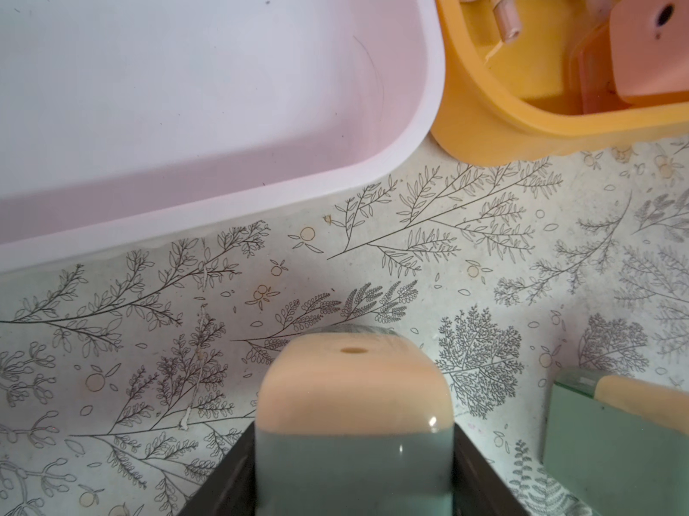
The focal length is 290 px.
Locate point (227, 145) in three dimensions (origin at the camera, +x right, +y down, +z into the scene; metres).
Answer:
(-0.068, -0.062, 0.175)

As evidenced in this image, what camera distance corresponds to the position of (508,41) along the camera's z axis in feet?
0.607

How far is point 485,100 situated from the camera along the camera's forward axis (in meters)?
0.122

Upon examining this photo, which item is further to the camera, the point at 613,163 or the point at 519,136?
the point at 613,163

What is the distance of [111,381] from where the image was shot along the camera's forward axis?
0.517 ft

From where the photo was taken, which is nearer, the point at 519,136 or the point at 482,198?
the point at 519,136

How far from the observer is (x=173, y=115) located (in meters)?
0.174

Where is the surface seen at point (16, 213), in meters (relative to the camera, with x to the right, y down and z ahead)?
(-0.174, -0.022, 0.162)

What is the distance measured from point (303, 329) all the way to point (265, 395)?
8.7cm

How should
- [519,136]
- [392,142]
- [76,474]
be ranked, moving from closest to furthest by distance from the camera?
1. [392,142]
2. [519,136]
3. [76,474]

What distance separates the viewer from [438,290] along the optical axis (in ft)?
0.575

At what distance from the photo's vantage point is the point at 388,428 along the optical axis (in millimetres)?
73

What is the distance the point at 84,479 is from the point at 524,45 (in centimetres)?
35.8

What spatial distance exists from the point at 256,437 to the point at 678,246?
0.940 feet

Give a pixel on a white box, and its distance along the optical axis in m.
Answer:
[268, 192], 0.102 m

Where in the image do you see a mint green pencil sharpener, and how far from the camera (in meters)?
(353, 424), 0.073 meters

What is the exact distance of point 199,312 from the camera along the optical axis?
164 millimetres

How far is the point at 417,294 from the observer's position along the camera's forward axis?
174 mm

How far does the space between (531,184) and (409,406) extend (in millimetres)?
177
